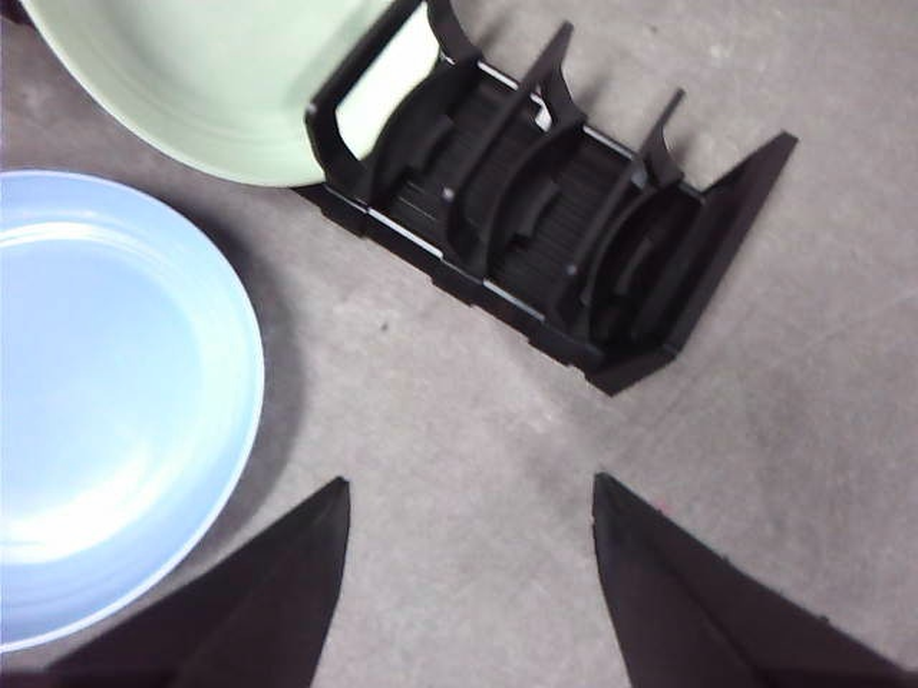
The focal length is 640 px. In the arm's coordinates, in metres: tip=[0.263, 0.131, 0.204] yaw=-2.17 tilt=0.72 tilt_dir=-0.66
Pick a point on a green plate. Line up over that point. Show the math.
Green plate: pixel (202, 79)
Spot straight below the gripper: (444, 543)
Error right in the image ≈ -0.112 m
Error up in the image ≈ 0.187 m
Image right, in the arm's axes = (cos(yaw), sin(yaw)) = (cos(-2.17), sin(-2.17)) = (-0.564, -0.826)
Image up, in the arm's axes = (-sin(yaw), cos(yaw)) = (0.826, -0.564)
Move = error right * image right + error up * image up = -0.112 * (-0.564, -0.826) + 0.187 * (0.826, -0.564) = (0.218, -0.013) m
Goal = tip + move = (0.263, 0.131) + (0.218, -0.013) = (0.481, 0.118) m
Length of the move = sqrt(0.218^2 + (-0.013)^2) = 0.218 m
Lined up already (within 0.02 m)? 0.218 >= 0.02, so no
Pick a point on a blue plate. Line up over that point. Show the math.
Blue plate: pixel (108, 403)
Spot straight below the gripper: (444, 543)
Error right in the image ≈ -0.151 m
Error up in the image ≈ 0.057 m
Image right, in the arm's axes = (cos(yaw), sin(yaw)) = (cos(-2.17), sin(-2.17)) = (-0.564, -0.826)
Image up, in the arm's axes = (-sin(yaw), cos(yaw)) = (0.826, -0.564)
Move = error right * image right + error up * image up = -0.151 * (-0.564, -0.826) + 0.057 * (0.826, -0.564) = (0.132, 0.093) m
Goal = tip + move = (0.263, 0.131) + (0.132, 0.093) = (0.395, 0.224) m
Length of the move = sqrt(0.132^2 + 0.093^2) = 0.161 m
Lined up already (within 0.02 m)? 0.161 >= 0.02, so no
